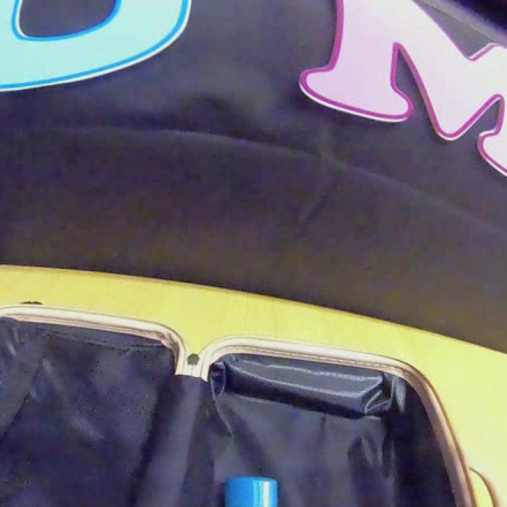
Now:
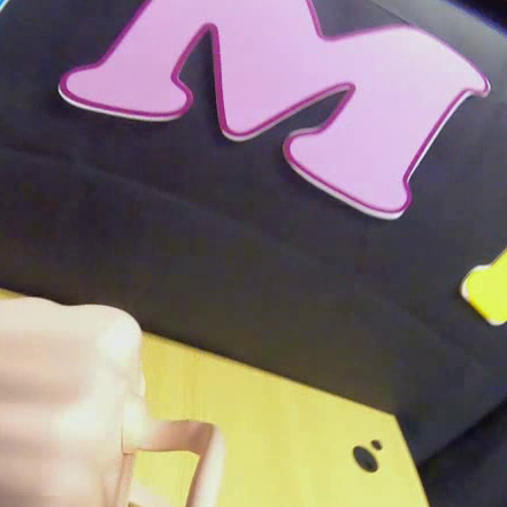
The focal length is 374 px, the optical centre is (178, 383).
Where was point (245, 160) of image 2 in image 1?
[453, 155]
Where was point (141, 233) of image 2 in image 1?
[382, 221]
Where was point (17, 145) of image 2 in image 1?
[260, 137]
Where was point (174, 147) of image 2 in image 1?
[401, 144]
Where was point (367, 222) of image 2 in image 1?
out of view
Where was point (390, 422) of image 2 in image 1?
out of view
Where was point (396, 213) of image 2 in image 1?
out of view
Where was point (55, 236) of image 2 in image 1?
[299, 228]
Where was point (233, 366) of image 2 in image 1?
[444, 338]
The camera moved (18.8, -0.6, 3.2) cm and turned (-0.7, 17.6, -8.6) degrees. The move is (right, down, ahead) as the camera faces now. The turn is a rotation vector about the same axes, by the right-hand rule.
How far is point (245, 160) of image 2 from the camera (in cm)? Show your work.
Same point in image 1: (453, 155)
Lens distortion: too large to triangulate
Depth by eye ≈ 27.8 cm
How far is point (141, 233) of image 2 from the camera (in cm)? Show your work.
Same point in image 1: (382, 221)
Lens distortion: too large to triangulate
Depth by eye ≈ 36.8 cm
